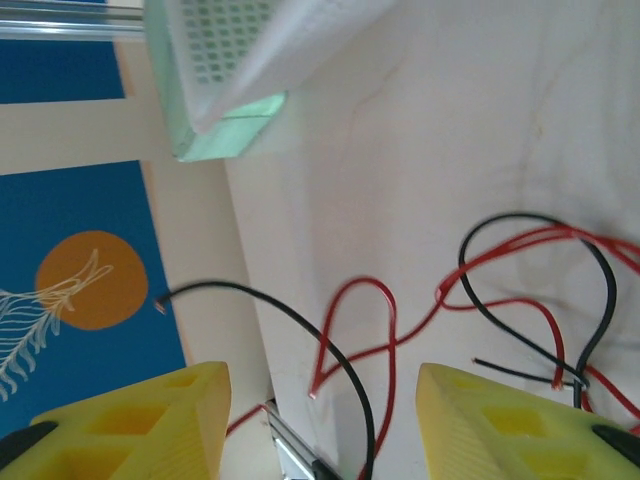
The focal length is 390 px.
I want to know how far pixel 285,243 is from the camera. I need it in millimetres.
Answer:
approx. 507 millimetres
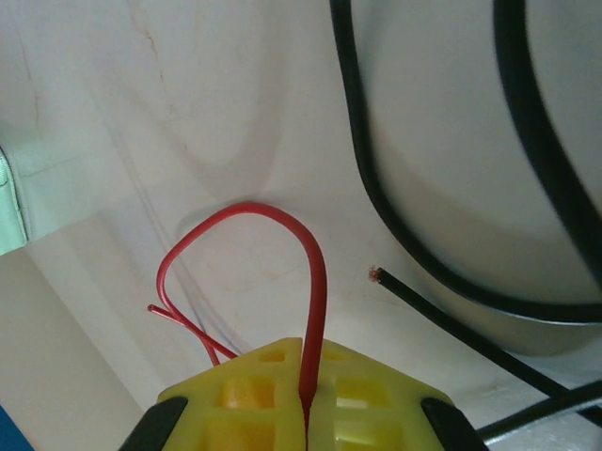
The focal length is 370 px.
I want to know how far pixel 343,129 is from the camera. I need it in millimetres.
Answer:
approx. 76 millimetres
